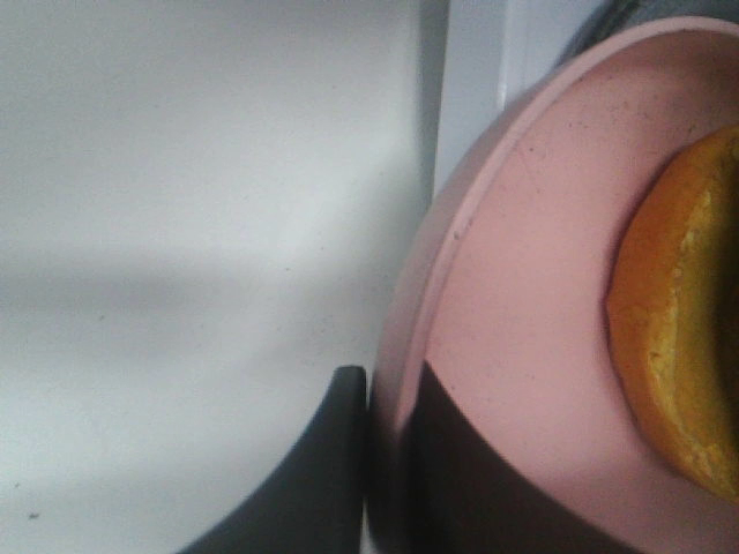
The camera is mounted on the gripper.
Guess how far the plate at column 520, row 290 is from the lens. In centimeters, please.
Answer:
14.5 centimeters
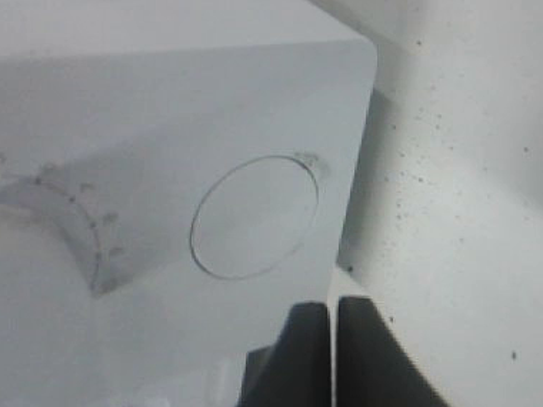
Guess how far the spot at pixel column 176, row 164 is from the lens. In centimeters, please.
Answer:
15.0 centimeters
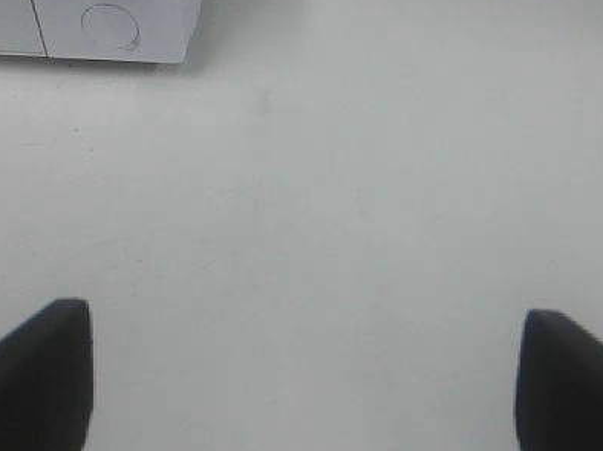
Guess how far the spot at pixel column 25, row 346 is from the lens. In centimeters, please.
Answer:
10.3 centimeters
